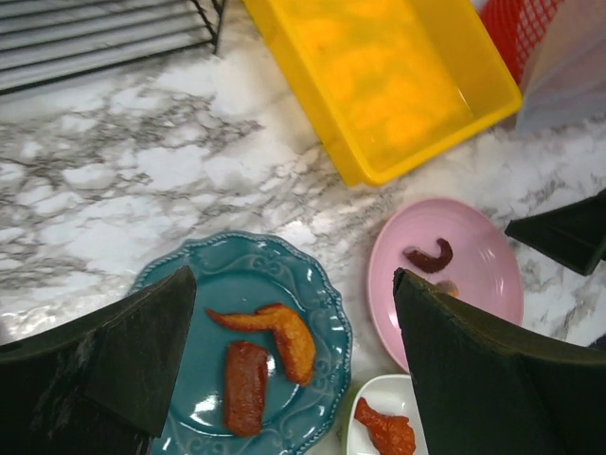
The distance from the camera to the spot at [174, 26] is 14 inches.
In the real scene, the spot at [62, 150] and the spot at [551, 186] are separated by 23 inches, point to point.
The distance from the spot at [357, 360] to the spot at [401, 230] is 6 inches.
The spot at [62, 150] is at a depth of 12 inches.
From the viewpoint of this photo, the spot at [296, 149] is 15 inches away.
